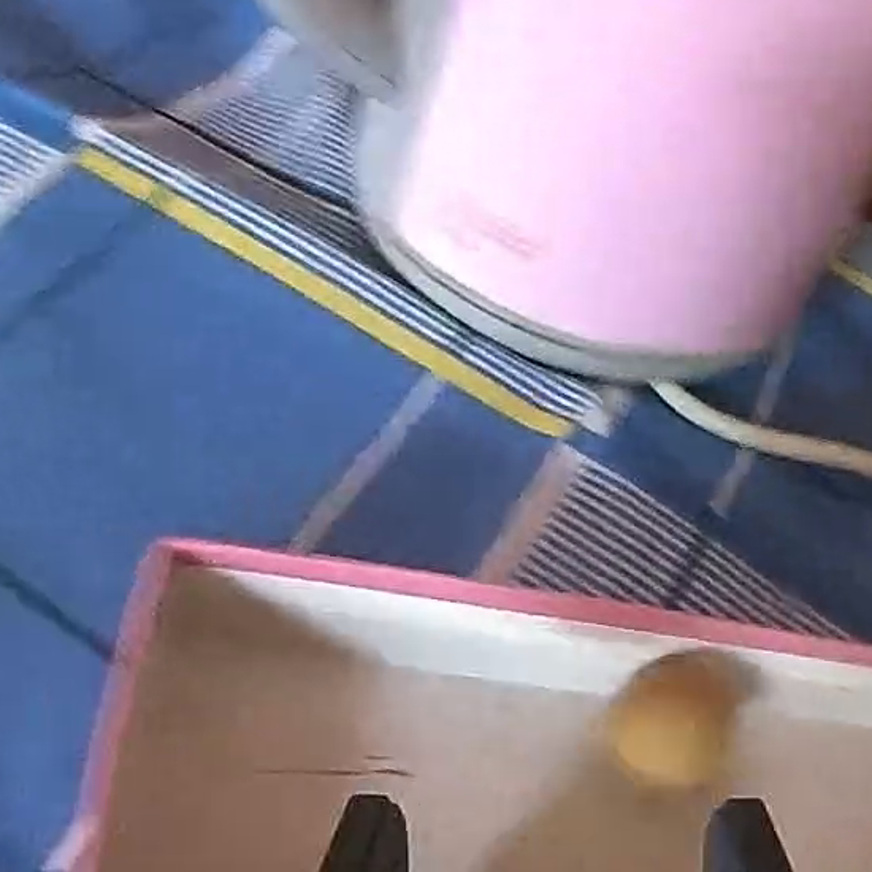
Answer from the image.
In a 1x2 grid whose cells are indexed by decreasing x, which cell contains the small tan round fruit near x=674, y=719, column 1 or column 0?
column 0
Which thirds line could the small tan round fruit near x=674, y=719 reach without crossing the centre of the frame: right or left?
right
